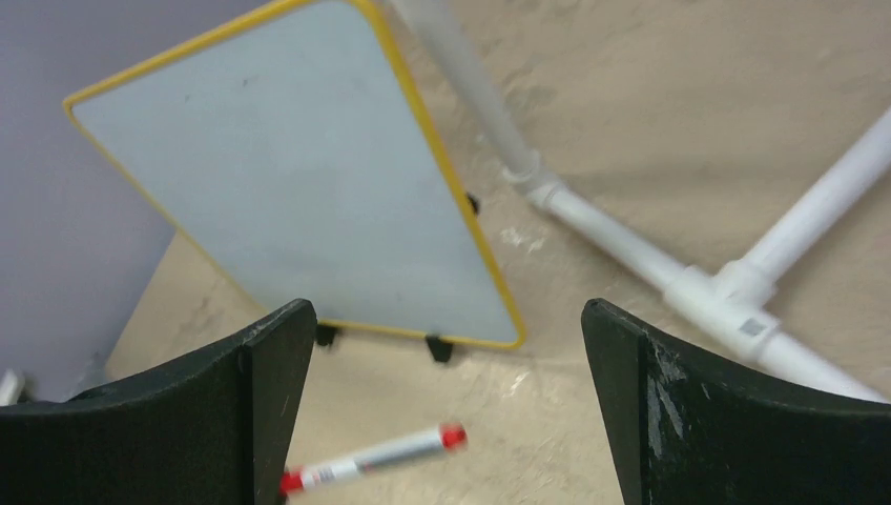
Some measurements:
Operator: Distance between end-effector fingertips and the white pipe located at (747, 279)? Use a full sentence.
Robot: From the end effector fingertips to the white pipe located at (747, 279) it is 24.2 centimetres.
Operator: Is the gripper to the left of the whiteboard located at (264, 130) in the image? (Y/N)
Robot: N
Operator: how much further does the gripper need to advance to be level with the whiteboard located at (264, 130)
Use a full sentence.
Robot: The forward distance from the fingertips along the approach axis to the whiteboard located at (264, 130) is 18.4 centimetres.
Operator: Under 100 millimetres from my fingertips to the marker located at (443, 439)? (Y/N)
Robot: Y
